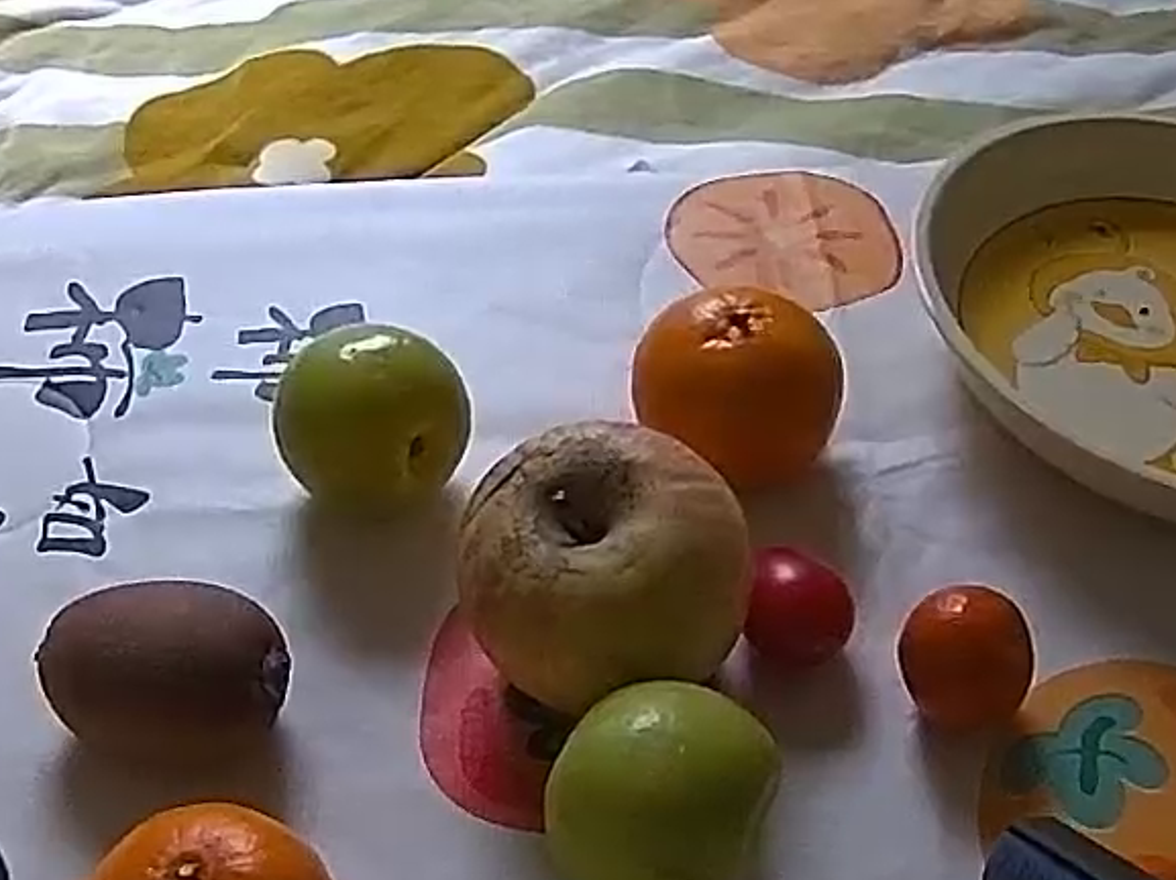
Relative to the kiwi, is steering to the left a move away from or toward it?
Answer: toward
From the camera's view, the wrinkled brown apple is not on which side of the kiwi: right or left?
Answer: left
